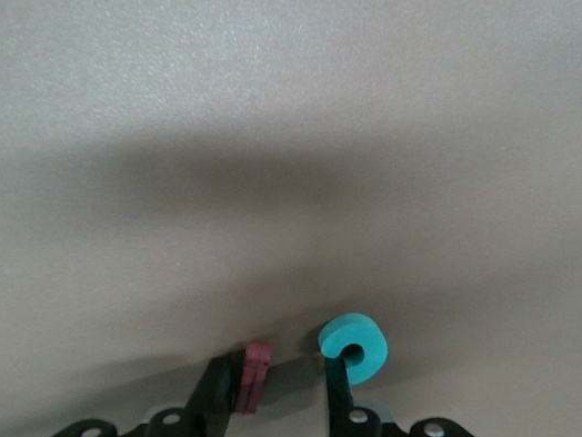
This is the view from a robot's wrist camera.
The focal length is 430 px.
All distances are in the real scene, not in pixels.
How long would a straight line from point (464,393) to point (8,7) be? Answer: Roughly 20.4cm
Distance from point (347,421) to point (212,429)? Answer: Roughly 4.4cm
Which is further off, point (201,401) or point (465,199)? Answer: Point (465,199)
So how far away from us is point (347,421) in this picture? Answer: Roughly 11.3cm
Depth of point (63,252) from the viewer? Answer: Roughly 13.9cm
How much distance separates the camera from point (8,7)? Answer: Roughly 12.2cm
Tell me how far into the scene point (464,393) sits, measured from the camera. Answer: Roughly 17.1cm
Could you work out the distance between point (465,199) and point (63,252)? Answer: Roughly 13.7cm
